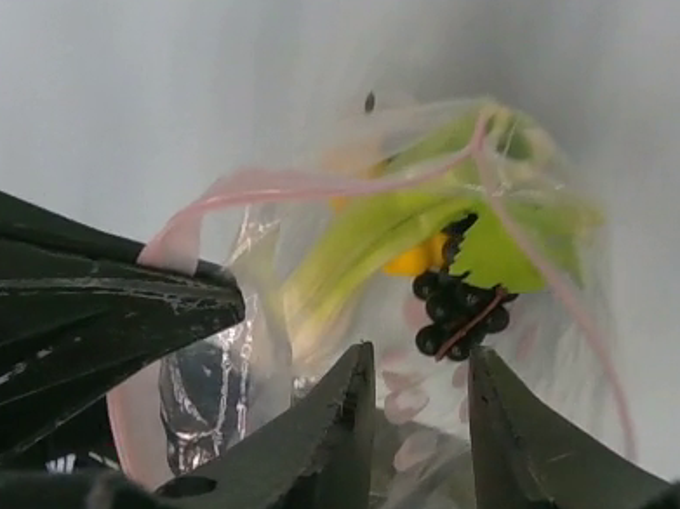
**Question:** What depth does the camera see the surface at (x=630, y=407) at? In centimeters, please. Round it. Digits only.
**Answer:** 37

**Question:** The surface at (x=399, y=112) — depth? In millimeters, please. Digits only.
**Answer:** 440

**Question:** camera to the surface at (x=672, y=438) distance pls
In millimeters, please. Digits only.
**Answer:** 359

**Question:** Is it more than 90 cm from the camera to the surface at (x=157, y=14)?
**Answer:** No.

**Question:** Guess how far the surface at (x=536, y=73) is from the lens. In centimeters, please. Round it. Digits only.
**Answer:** 39

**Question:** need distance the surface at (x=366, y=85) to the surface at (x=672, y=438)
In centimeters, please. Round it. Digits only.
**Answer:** 29

